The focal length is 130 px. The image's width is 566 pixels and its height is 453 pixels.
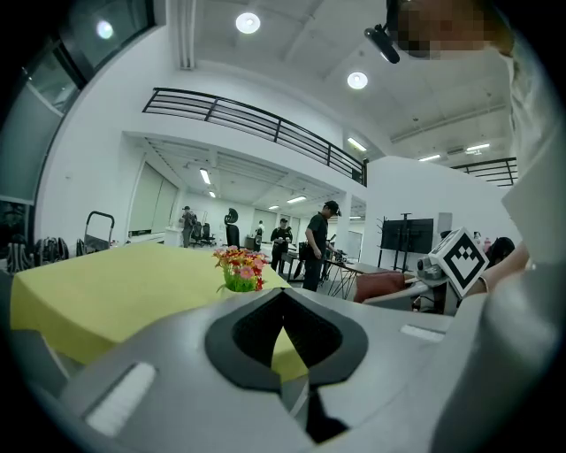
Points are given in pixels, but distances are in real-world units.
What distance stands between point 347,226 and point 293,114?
339.5 cm

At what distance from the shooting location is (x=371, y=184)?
3581mm

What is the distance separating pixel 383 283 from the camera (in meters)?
0.171

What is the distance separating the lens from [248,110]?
238.3 centimetres

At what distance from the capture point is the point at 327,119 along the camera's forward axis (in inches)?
141.14

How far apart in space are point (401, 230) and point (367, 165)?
2570 mm

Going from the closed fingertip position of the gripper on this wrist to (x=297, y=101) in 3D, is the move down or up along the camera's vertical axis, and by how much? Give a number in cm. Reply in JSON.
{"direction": "up", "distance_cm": 369.0}

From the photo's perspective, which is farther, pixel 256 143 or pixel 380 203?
pixel 380 203

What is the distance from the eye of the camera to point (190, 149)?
102.13 inches

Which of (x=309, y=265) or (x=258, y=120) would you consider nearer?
(x=309, y=265)

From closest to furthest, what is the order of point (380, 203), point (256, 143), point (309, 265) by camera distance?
1. point (309, 265)
2. point (256, 143)
3. point (380, 203)

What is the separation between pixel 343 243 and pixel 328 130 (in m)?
3.460

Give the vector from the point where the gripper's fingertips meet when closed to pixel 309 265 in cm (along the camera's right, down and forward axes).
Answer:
(32.4, 45.5, 144.4)

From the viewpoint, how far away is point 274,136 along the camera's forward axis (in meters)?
2.642

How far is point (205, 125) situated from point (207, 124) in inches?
1.44

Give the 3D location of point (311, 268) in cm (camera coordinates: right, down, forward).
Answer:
(35.2, 53.9, 154.2)

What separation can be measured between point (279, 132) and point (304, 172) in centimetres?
112.4

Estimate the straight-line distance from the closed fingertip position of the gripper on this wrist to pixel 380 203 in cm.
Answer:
419.7

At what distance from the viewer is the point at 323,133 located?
3.459 meters

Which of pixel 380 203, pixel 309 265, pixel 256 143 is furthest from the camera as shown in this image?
pixel 380 203

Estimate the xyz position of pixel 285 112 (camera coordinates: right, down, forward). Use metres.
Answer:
(0.074, -2.965, 2.960)

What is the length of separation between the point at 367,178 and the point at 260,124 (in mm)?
3529

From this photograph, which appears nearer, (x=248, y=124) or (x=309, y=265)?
(x=309, y=265)

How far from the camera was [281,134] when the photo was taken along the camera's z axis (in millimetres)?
2757

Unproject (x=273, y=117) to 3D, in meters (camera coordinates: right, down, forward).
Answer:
(-0.198, -2.423, 2.558)

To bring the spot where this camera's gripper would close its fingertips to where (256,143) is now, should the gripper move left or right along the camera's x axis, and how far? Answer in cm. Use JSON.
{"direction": "left", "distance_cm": 49.8}

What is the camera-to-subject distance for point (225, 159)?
3018 mm
